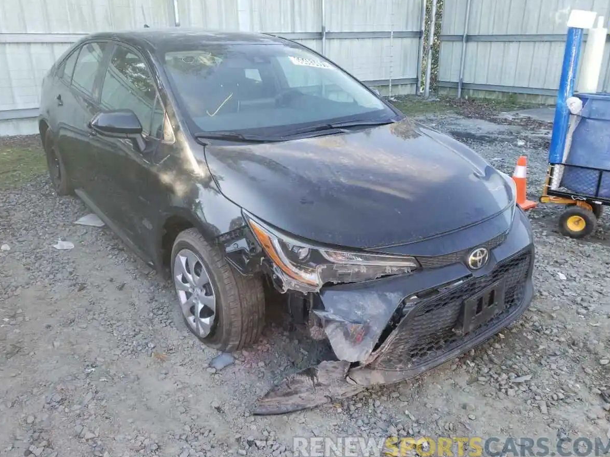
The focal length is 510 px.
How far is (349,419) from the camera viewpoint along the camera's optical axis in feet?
7.90

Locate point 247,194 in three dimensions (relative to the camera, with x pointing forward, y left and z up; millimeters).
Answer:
(2399, 273, 161)

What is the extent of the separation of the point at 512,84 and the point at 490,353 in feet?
34.3

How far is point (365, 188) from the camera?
2444 mm

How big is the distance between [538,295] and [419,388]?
1.33 meters

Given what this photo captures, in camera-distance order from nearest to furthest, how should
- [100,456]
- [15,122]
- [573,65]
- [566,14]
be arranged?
[100,456] < [573,65] < [15,122] < [566,14]

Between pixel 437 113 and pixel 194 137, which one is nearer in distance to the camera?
pixel 194 137

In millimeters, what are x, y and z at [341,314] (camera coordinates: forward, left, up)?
(2173, -154, -368)

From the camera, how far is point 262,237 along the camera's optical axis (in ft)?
7.46

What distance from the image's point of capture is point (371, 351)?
2.21m

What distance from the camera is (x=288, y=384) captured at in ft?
8.03

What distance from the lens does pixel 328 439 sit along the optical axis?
90.3 inches

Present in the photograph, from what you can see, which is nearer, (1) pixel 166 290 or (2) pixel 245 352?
(2) pixel 245 352

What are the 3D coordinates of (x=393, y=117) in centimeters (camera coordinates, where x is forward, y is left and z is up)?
(344, -60, 75)

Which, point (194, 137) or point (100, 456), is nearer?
point (100, 456)

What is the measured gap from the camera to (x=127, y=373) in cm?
271

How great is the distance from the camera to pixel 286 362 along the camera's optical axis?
9.09 feet

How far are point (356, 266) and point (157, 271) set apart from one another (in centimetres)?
153

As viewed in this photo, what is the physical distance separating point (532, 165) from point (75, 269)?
5526 millimetres

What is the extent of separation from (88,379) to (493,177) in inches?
96.4

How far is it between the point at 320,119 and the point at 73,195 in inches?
127

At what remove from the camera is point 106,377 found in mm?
2672

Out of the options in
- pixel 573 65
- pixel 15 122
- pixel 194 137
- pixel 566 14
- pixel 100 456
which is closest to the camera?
pixel 100 456
